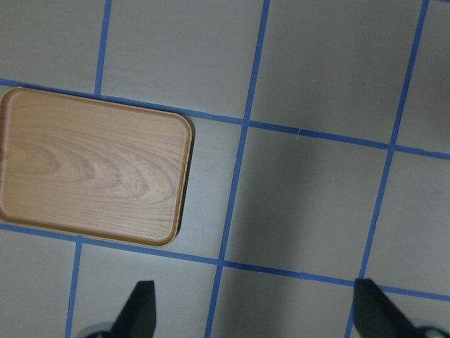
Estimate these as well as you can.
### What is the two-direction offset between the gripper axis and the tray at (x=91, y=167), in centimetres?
23.4cm left, 2.3cm up.

